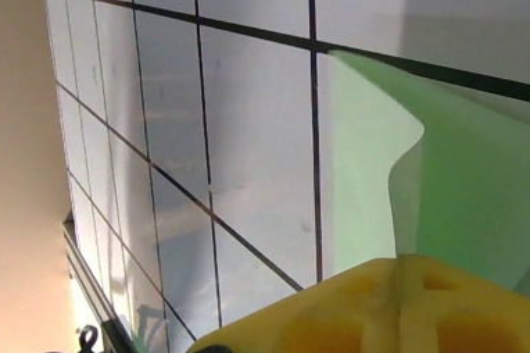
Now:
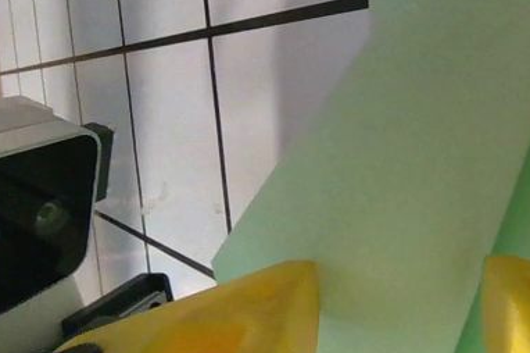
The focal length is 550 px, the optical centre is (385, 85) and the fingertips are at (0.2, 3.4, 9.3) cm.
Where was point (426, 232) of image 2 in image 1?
out of view
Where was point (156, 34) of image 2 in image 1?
[239, 19]
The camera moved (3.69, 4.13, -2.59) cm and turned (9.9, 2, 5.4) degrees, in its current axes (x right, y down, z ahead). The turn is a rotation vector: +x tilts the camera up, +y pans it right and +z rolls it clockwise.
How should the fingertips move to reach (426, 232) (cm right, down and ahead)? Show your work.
Match in image 1: out of view, so can't triangulate
Depth by eye ≈ 8.9 cm
Right of the camera = (x - centre x) * depth / focal length = (426 - 385) * 8.9 / 550 = 0.7 cm
Down from the camera = (y - centre y) * depth / focal length = (232 - 85) * 8.9 / 550 = 2.4 cm
From the fingertips = (right, down, depth) - fingertips = (0.7, 2.4, 8.9) - (0.2, 3.4, 9.3) = (0.5, -1.0, -0.4) cm
If I closed now, would that point be between the fingertips? maybe
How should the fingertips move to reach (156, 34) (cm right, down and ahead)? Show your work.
Match in image 1: (239, 19)
Lens distortion: small
Without the rotation = (239, 19) rotated by (-9.9, -2, -5.4) degrees = (218, 129)
Disparity in y = 129 - 34 = 95 px
Pixels from centre = 129 - 85 = 44 px
Depth = (focal length * move down - pixels from centre * move ahead) / disparity = (550 * 4.13 - 44 * (-2.59)) / 95 = (2271.5 - (-113.96)) / 95 = 2385.46 / 95 = 25.1 cm
Right of the camera = (x - centre x) * depth / focal length = (156 - 385) * 25.1 / 550 = -10.5 cm
Down from the camera = (y - centre y) * depth / focal length = (34 - 85) * 25.1 / 550 = -2.3 cm
From the fingertips = (right, down, depth) - fingertips = (-10.5, -2.3, 25.1) - (0.2, 3.4, 9.3) = (-10.7, -5.7, 15.8) cm
If I closed now, would that point be between the fingertips? no
